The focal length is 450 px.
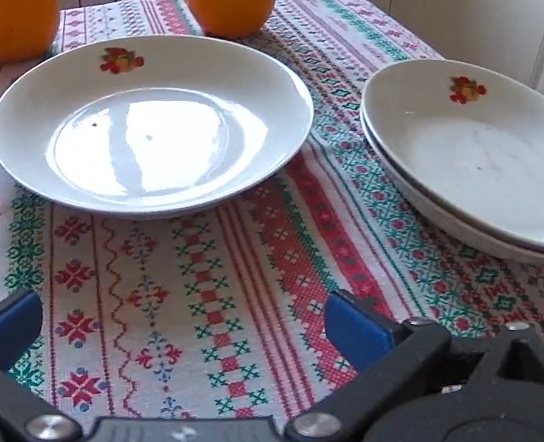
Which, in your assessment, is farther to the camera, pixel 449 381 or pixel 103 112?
pixel 103 112

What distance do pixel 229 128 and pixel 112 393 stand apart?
173 millimetres

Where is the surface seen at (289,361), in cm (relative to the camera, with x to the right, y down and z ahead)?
(0.8, 5.6, 17.4)

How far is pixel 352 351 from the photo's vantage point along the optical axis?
0.398 ft

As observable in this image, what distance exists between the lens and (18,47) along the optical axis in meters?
0.307

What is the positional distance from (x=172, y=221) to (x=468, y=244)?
14.8 centimetres

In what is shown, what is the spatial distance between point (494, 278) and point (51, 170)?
24.1 cm

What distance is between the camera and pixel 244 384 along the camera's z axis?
166mm

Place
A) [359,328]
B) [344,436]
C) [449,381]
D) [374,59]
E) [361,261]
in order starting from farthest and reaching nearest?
[374,59], [361,261], [359,328], [449,381], [344,436]

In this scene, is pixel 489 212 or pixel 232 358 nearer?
pixel 232 358

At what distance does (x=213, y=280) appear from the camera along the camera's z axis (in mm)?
199

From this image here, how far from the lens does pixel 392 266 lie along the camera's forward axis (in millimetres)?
217

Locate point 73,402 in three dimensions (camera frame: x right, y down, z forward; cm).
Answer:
(-7.1, 7.0, 14.9)

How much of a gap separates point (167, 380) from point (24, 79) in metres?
0.206

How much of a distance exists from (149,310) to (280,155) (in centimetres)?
9.5

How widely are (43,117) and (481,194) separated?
270mm

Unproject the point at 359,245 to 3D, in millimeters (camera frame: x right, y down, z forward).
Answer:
(44, 13, 224)

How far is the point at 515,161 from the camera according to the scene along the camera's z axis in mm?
282

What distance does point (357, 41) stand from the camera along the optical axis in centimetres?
40.8

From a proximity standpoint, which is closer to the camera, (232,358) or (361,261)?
(232,358)

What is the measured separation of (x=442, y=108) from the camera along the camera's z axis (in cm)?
30.6

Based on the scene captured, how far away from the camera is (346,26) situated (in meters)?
0.441

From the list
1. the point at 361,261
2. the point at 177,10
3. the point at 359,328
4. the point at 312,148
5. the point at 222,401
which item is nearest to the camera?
the point at 359,328
